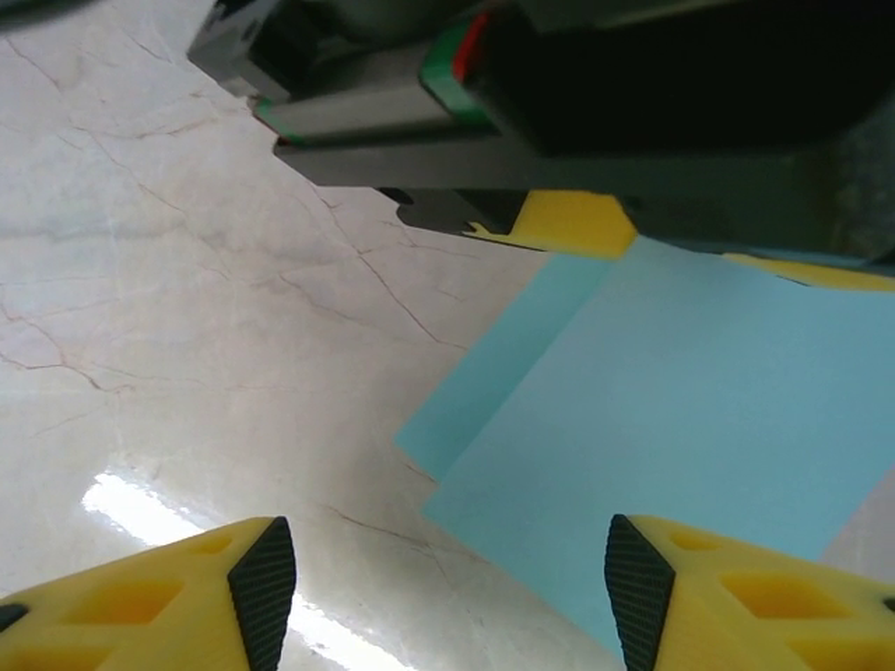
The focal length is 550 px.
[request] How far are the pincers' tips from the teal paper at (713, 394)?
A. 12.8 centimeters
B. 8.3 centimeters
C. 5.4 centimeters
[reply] B.
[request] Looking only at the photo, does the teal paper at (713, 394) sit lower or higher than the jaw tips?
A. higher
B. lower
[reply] A.
